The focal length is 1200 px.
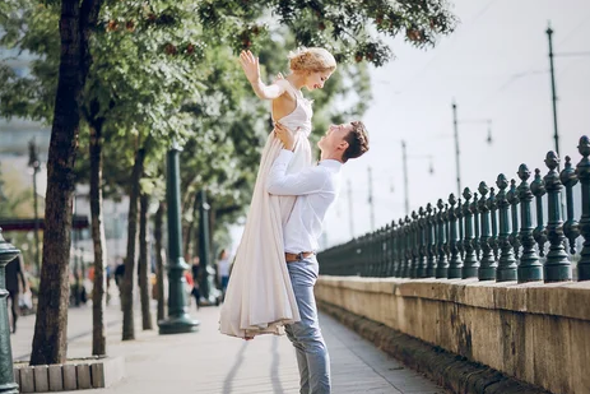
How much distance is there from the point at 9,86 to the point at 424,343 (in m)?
9.30

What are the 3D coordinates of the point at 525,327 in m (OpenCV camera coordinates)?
(1.38, 0.78, 7.15)

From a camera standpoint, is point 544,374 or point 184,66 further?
point 184,66

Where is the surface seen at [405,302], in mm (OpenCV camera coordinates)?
(1175, 1121, 12717)

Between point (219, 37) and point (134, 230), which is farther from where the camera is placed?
point (134, 230)

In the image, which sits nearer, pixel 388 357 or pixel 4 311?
pixel 4 311

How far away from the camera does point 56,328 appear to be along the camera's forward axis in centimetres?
1146

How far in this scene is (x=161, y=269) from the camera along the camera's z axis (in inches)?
1038

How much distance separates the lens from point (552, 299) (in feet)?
20.8

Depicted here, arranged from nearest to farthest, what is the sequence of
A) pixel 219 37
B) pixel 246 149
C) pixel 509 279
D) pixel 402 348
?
pixel 509 279 → pixel 402 348 → pixel 219 37 → pixel 246 149

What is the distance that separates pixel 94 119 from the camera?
1642cm

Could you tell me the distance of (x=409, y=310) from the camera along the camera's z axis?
1243 cm

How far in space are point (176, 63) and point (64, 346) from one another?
20.3ft

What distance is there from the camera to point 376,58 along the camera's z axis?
13214 millimetres

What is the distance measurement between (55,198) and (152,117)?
5219mm

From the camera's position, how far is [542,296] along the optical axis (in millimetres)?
6552

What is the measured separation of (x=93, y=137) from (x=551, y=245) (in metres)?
10.1

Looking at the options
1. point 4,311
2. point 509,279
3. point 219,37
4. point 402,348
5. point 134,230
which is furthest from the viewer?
point 134,230

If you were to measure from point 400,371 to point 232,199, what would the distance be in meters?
33.4

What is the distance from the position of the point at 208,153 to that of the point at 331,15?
14875mm

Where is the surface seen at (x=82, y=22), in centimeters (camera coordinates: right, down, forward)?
(-209, -172, 1189)

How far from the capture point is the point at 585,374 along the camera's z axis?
5.86 meters

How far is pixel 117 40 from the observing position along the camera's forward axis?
612 inches
